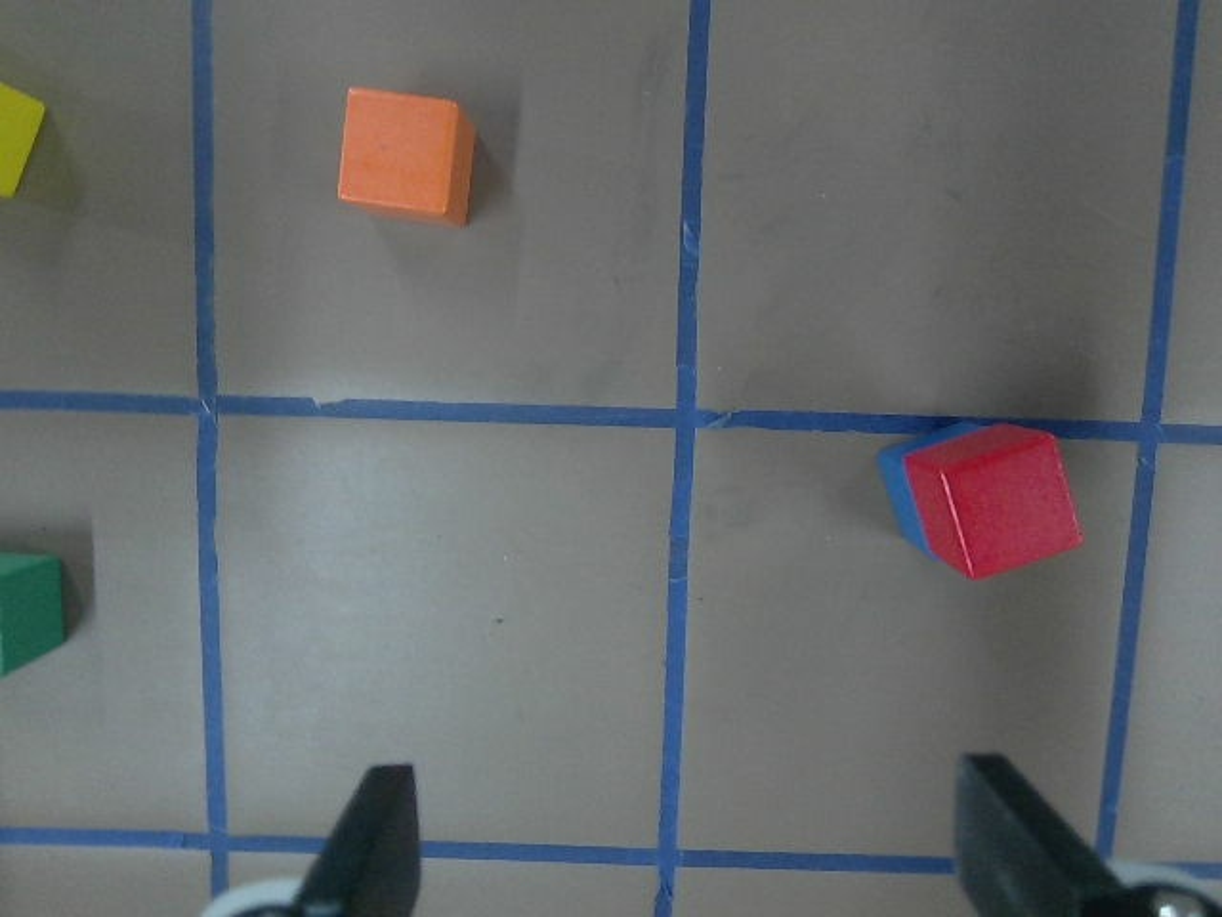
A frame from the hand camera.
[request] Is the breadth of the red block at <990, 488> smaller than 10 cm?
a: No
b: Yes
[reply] b: Yes
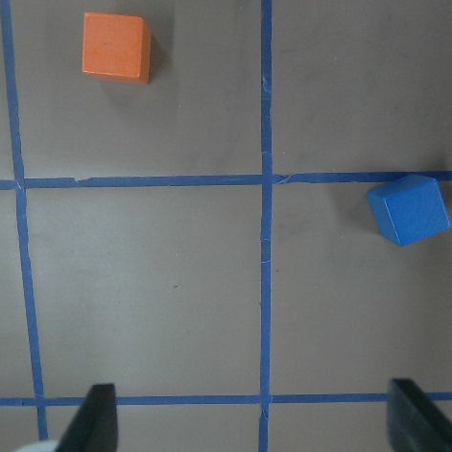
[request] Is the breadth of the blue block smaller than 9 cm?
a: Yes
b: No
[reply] a: Yes
